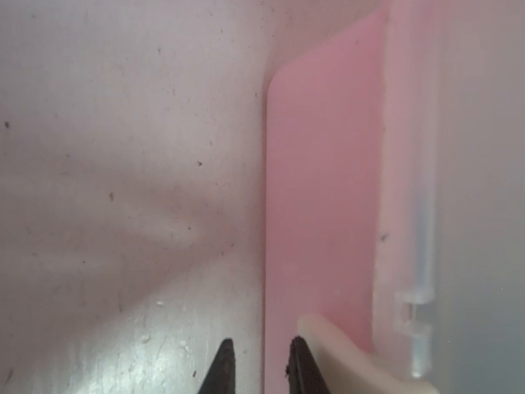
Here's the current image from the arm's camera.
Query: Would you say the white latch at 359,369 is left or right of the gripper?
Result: right
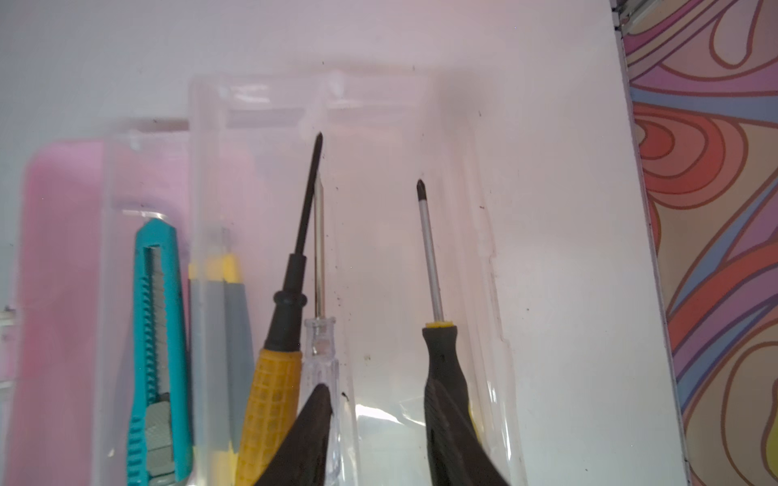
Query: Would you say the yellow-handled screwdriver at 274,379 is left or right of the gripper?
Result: left
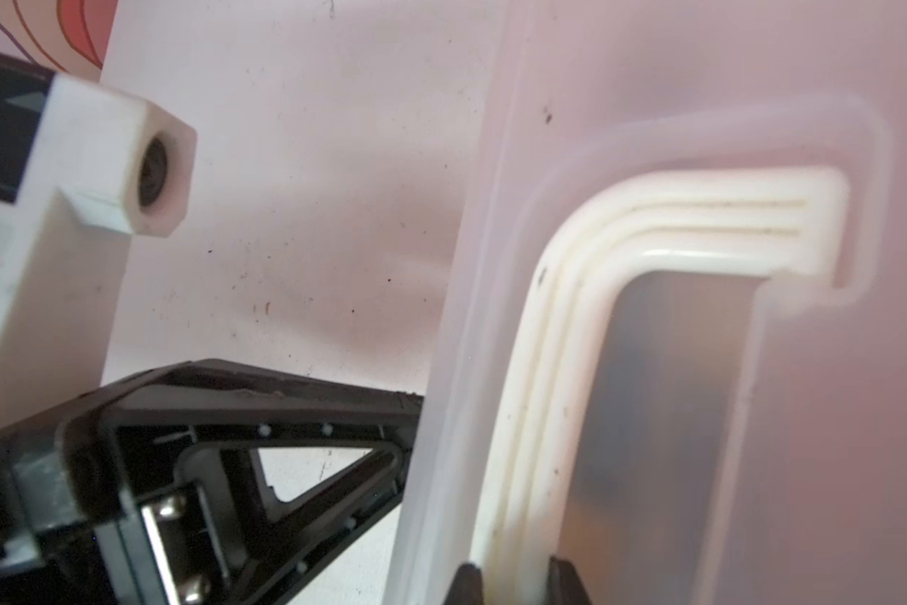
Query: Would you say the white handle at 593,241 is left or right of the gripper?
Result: right
